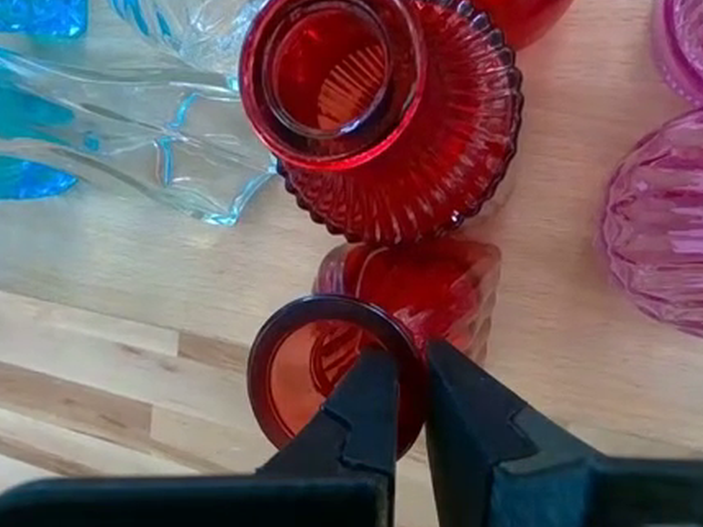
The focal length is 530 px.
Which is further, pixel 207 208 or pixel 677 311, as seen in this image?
pixel 207 208

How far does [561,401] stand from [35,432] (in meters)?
0.460

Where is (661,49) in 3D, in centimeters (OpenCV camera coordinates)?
(10.0, -6.9, 17.0)

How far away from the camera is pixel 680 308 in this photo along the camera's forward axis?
138mm

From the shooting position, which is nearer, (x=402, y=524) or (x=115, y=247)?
(x=115, y=247)

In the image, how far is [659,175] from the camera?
13.5 cm

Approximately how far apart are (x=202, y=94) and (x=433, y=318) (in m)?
0.145

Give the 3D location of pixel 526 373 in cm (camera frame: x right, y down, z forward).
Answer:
(6.6, 4.1, 19.7)

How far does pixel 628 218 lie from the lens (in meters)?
0.147

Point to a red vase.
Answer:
(387,298)

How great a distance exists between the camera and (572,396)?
7.60 inches

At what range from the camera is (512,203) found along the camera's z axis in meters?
0.194

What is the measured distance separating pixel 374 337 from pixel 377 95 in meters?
0.045

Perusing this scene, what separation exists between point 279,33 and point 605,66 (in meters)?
0.134

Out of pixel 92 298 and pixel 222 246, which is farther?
pixel 92 298

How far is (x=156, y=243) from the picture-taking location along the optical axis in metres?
0.241

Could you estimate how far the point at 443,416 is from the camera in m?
0.080

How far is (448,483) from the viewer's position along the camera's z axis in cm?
7.8
